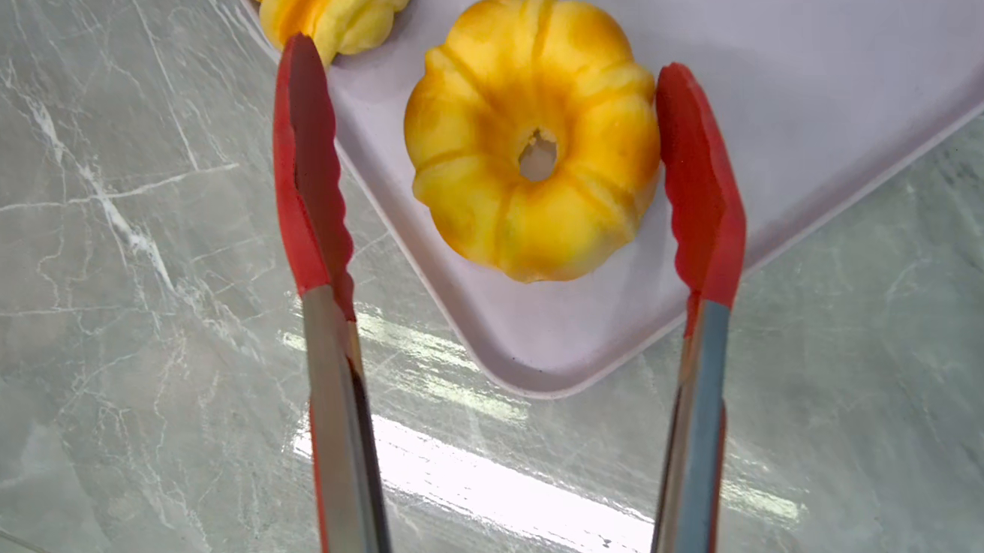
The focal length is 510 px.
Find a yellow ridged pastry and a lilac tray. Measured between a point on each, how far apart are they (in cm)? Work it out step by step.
Yellow ridged pastry: pixel (531, 70), depth ≈ 15.5 cm
Lilac tray: pixel (851, 24), depth ≈ 17.6 cm
Gap across the image ≈ 11.5 cm
Depth gap = 17.6 - 15.5 = 2.1 cm
Straight-line distance = sqrt(gap across the image^2 + depth gap^2) = sqrt(11.5^2 + 2.1^2) = 11.7 cm
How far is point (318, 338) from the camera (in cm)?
9.3
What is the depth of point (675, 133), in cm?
14.7
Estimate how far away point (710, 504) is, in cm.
8.2
